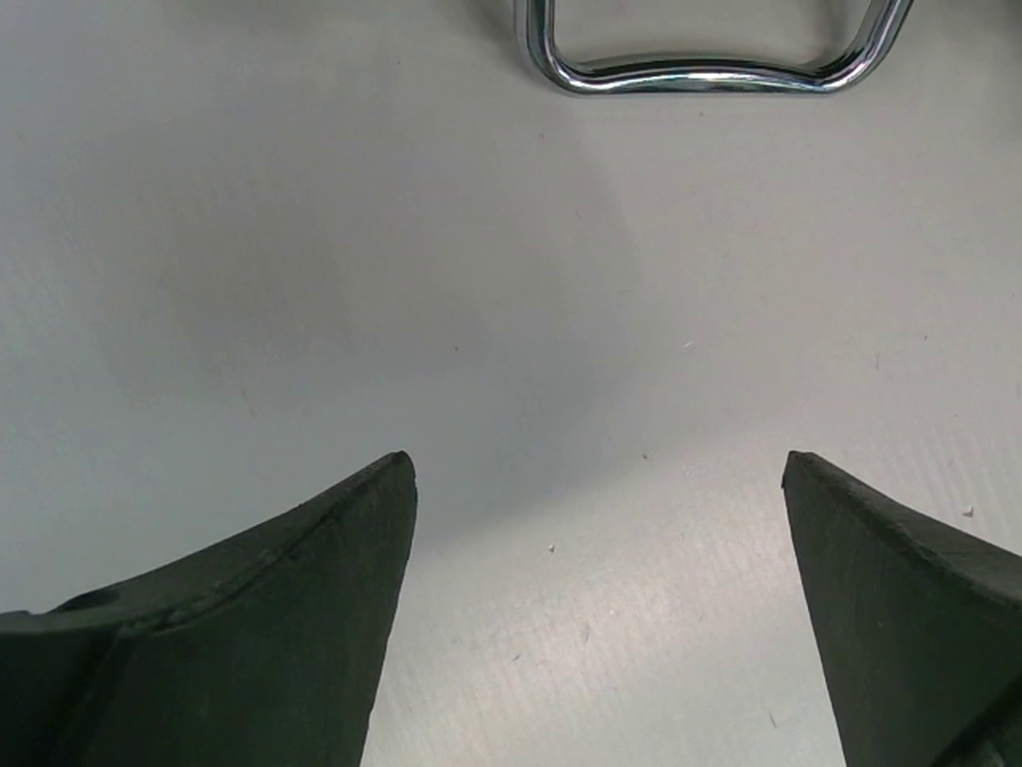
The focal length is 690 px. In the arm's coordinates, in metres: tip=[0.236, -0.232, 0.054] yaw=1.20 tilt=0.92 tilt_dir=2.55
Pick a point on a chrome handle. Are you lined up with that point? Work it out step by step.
Chrome handle: pixel (620, 75)
Going straight down, the gripper lands at: (555, 449)
Gap right in the picture ≈ 0.018 m
Gap up in the picture ≈ 0.107 m
Picture right, in the arm's axes = (cos(yaw), sin(yaw)) = (cos(1.20), sin(1.20)) = (0.362, 0.932)
Picture up, in the arm's axes = (-sin(yaw), cos(yaw)) = (-0.932, 0.362)
Move = gap right × picture right + gap up × picture up = 0.018 × (0.362, 0.932) + 0.107 × (-0.932, 0.362) = (-0.093, 0.056) m
New position = tip + move = (0.236, -0.232) + (-0.093, 0.056) = (0.143, -0.176) m
Distance to move = √((-0.093)² + 0.056²) = 0.109 m
Lined up (within 0.02 m)? 0.109 ≥ 0.02, so no
